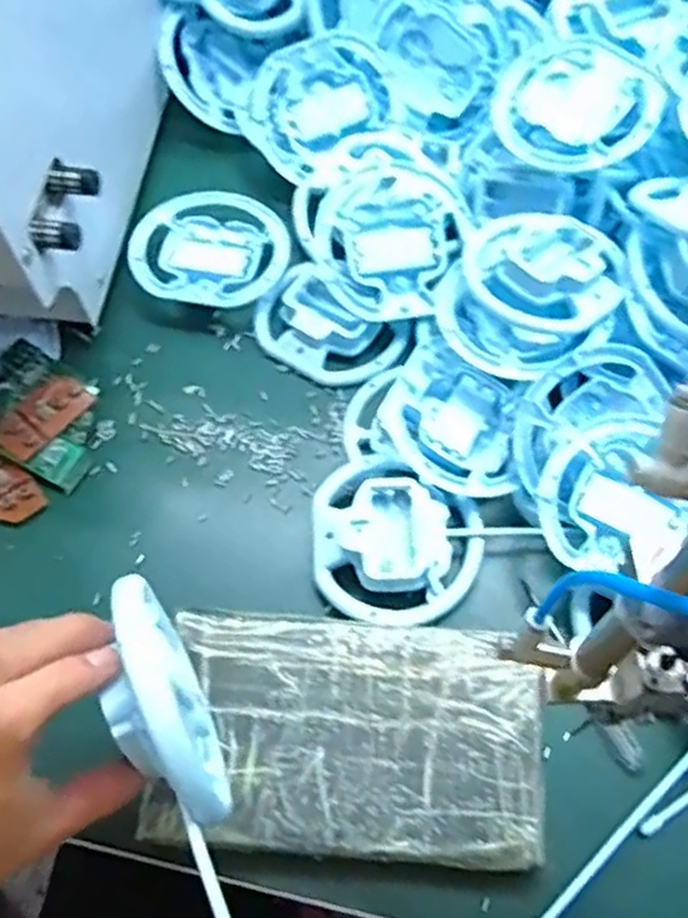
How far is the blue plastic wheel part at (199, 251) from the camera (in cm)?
54.5
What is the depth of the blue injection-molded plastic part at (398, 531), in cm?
45.7
